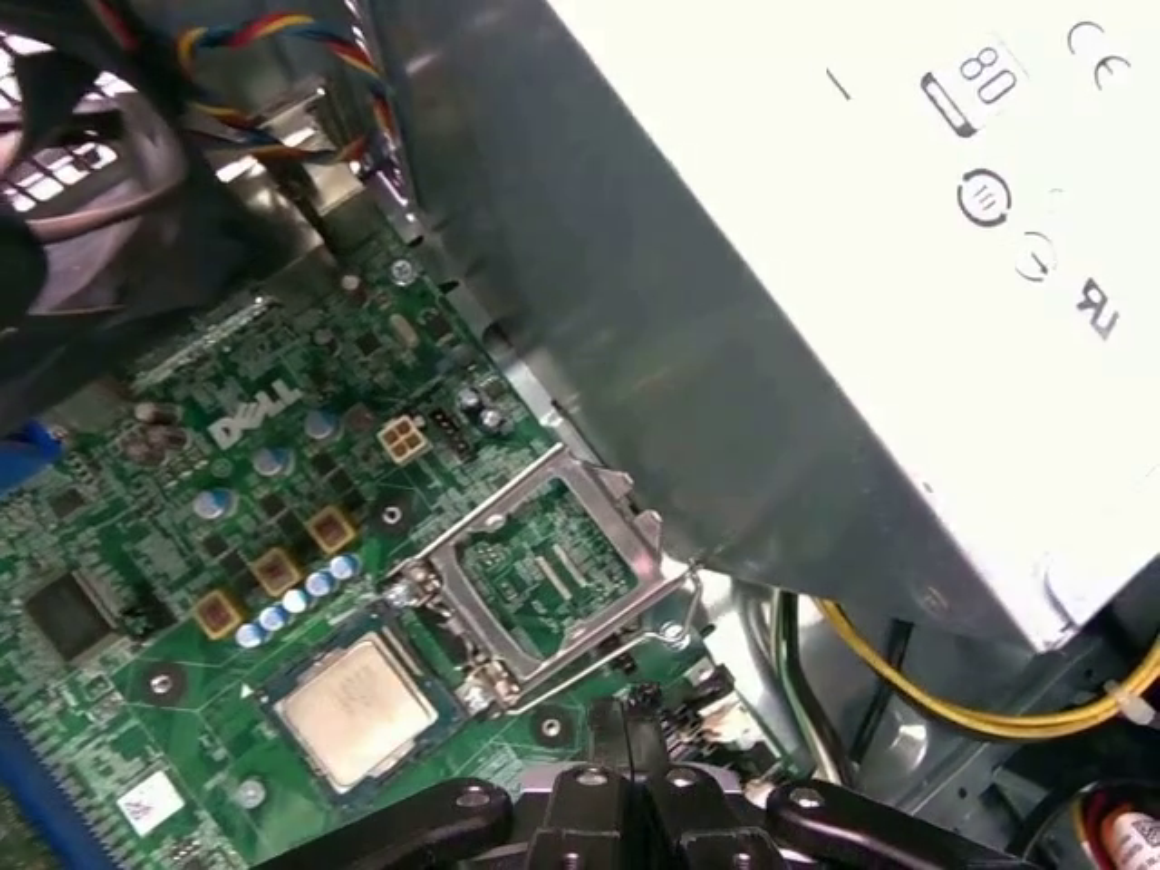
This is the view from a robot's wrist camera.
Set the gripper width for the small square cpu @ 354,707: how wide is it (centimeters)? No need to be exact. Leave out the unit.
3
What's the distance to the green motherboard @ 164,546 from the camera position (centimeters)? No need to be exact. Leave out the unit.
20
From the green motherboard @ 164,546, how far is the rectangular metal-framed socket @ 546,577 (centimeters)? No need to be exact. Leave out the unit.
11
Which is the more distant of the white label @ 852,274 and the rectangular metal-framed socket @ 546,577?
rectangular metal-framed socket
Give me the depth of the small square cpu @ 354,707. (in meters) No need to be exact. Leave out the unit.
0.19
